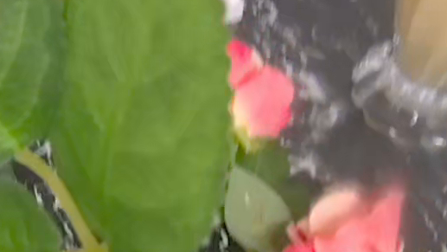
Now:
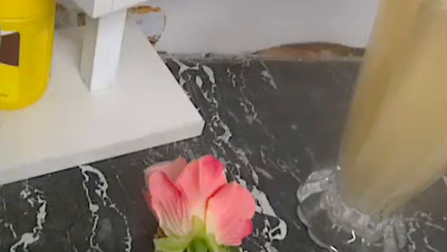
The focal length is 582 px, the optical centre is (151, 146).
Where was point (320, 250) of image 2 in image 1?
[376, 135]
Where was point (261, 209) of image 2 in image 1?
[307, 94]
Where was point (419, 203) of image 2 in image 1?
out of view
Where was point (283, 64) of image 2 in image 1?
out of view
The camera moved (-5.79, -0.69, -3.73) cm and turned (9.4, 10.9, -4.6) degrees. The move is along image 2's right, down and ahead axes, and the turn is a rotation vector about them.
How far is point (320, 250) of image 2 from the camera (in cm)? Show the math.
Match in image 1: (376, 135)
Lens distortion: small, but non-square pixels can throw off triangulation
Depth ~ 45.8 cm
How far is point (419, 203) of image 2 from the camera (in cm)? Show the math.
Match in image 1: out of view, so can't triangulate
Depth ~ 51.3 cm
